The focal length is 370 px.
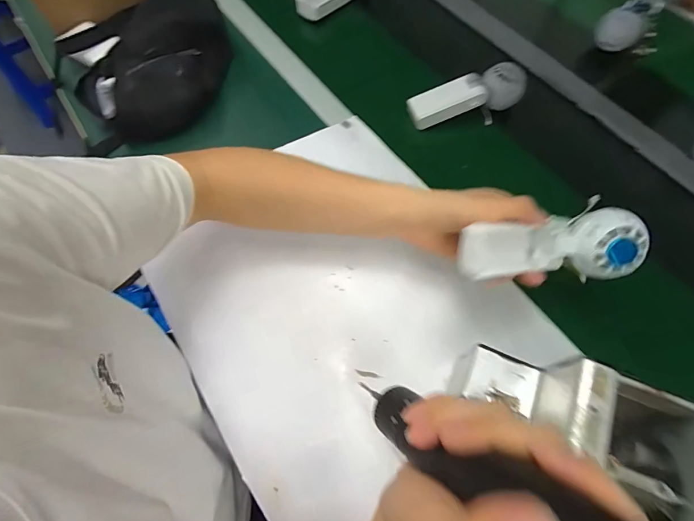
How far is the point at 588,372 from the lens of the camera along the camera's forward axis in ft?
0.832

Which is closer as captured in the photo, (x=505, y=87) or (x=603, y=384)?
(x=603, y=384)

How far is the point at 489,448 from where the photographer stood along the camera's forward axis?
17.2cm

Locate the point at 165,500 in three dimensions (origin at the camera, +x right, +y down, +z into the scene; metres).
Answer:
(-0.130, 0.173, 0.272)

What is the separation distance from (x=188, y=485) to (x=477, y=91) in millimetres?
563

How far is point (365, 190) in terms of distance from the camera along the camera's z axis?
36.7 centimetres

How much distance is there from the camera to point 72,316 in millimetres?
241

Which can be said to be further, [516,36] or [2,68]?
[2,68]

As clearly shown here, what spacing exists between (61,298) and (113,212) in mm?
73

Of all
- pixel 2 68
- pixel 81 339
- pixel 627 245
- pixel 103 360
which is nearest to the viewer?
pixel 81 339

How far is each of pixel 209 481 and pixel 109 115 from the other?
502mm

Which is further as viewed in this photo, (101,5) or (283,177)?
(101,5)

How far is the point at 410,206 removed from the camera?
0.364 m

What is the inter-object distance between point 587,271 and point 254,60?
57.4 cm

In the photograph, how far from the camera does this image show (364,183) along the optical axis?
36.7 centimetres

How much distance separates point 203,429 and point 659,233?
2.582ft

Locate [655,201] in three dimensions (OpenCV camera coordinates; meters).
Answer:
(0.534, -0.102, 0.642)

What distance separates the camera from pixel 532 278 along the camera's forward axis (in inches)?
13.30

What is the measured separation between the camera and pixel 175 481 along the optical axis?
0.960 feet

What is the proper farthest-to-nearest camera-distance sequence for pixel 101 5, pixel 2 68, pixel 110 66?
pixel 2 68
pixel 101 5
pixel 110 66

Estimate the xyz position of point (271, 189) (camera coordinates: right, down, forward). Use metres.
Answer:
(-0.073, -0.069, 0.363)

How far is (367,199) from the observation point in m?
0.369

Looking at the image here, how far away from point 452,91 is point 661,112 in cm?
87.8
